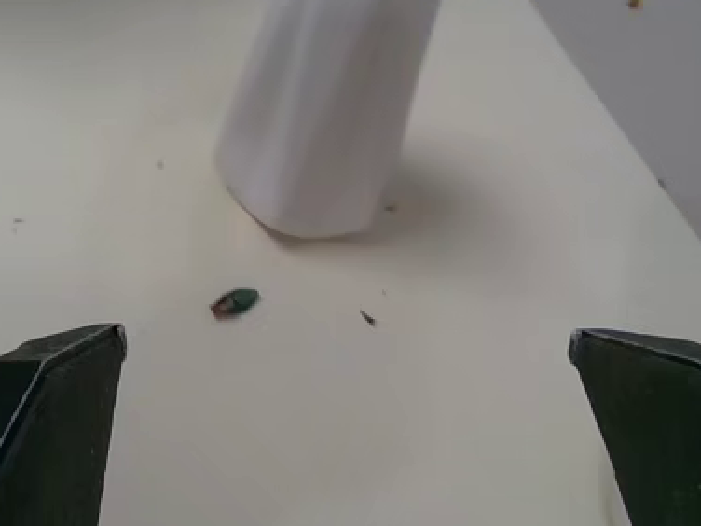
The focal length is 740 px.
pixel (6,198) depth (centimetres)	29
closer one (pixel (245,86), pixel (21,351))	pixel (21,351)
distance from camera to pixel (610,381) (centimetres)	10
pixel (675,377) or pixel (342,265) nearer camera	pixel (675,377)
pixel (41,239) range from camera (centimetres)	29
